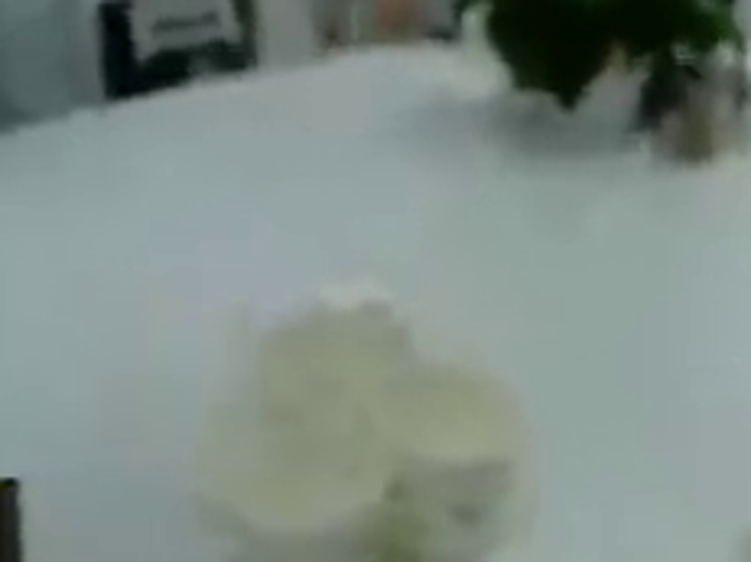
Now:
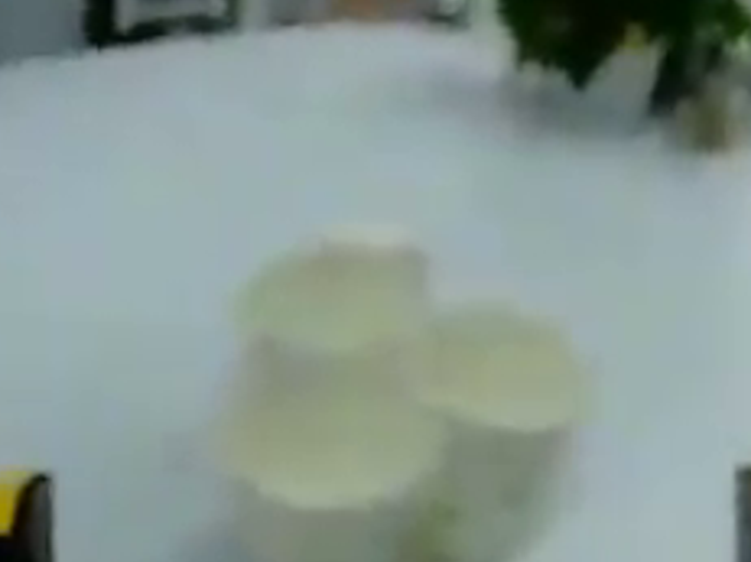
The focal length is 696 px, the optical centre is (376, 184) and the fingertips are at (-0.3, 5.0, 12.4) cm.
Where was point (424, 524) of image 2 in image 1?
[391, 539]
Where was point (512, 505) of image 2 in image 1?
[467, 522]
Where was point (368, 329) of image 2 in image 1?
[331, 378]
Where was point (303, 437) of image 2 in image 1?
[274, 469]
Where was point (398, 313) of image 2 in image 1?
[358, 364]
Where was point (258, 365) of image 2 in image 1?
[246, 400]
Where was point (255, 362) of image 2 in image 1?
[243, 397]
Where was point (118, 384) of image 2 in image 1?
[133, 423]
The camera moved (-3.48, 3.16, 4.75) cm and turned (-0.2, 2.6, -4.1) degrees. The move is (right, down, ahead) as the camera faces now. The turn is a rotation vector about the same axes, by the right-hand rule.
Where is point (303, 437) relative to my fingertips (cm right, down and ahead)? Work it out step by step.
Same point in image 1: (274, 469)
Lens distortion: too large to triangulate
Depth by eye ≈ 20.3 cm
Right of the camera ≈ -2.2 cm
Down from the camera ≈ 7.8 cm
Offset = (right, down, depth) − fingertips = (-2.2, 7.8, 20.3) − (-0.3, 5.0, 12.4) = (-1.9, 2.8, 7.9) cm
Between the fingers? no
